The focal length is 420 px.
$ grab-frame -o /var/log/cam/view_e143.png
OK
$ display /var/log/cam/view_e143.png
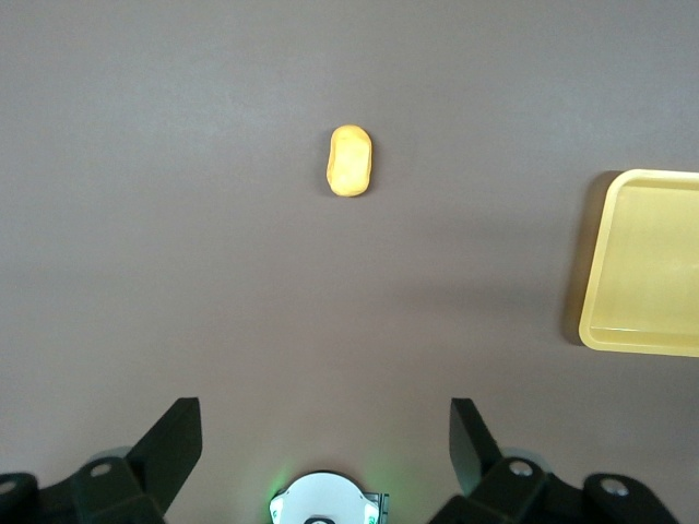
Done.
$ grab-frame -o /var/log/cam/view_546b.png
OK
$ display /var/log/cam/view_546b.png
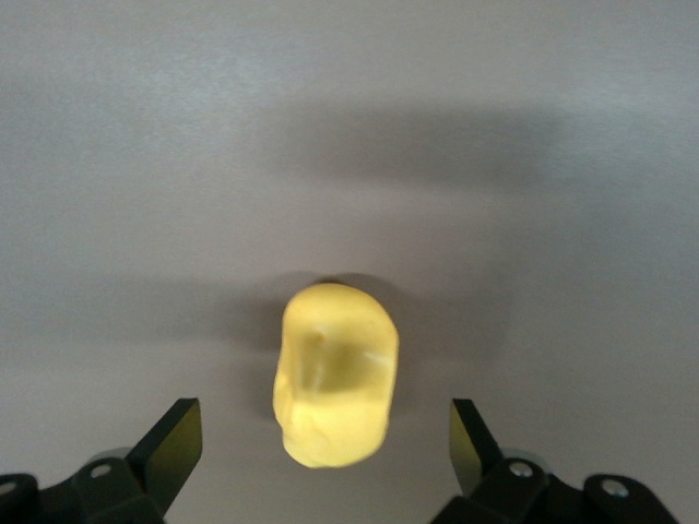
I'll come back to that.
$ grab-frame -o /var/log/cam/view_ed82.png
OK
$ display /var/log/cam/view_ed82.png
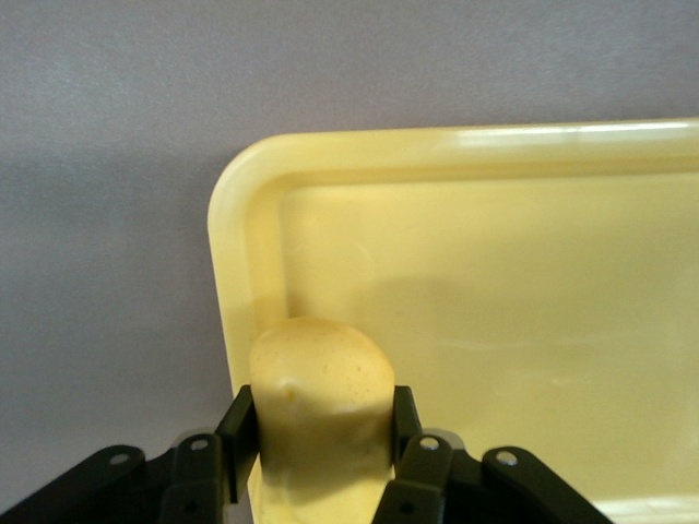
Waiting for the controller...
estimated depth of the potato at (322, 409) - 11.8 cm
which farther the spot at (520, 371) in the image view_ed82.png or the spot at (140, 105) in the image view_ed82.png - the spot at (520, 371) in the image view_ed82.png
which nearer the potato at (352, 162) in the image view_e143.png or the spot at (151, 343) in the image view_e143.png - the potato at (352, 162) in the image view_e143.png
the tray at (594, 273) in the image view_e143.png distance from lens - 59.8 cm
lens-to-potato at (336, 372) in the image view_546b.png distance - 16.7 cm
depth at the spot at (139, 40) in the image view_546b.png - 17.4 cm
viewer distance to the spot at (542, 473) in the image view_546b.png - 10.3 cm
